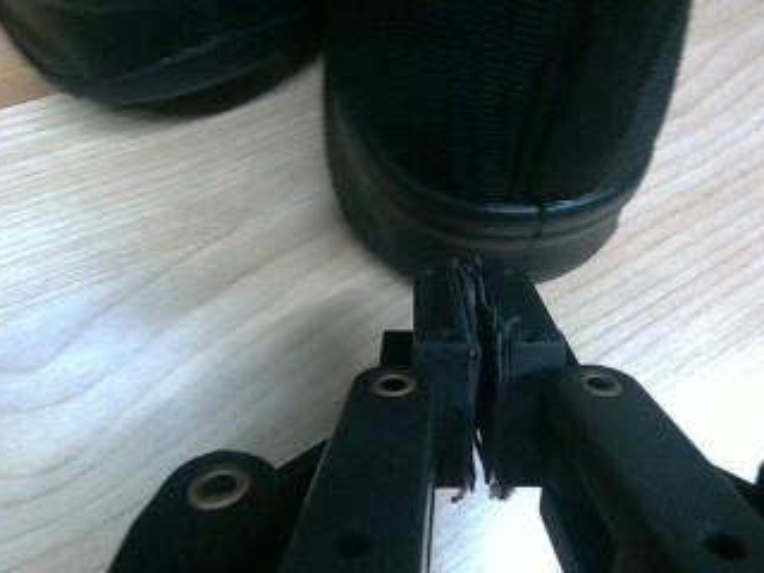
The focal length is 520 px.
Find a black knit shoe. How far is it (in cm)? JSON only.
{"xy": [125, 51], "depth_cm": 11.7}
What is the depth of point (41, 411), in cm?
12.3
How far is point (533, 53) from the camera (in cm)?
9.2
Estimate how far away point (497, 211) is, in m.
0.11
